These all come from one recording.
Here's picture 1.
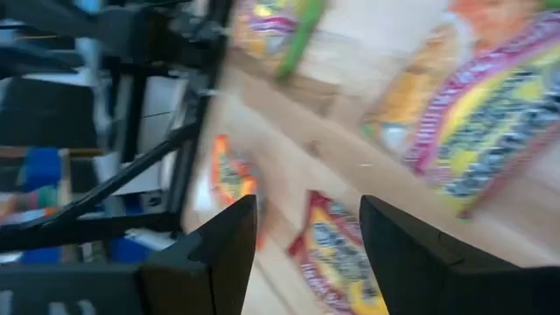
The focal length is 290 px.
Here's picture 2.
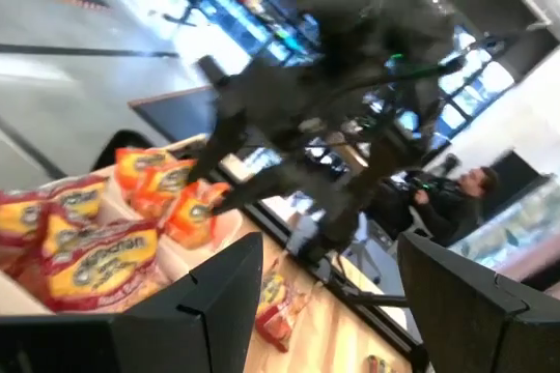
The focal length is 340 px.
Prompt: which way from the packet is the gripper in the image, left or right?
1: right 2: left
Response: 1

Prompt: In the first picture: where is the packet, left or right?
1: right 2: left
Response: 1

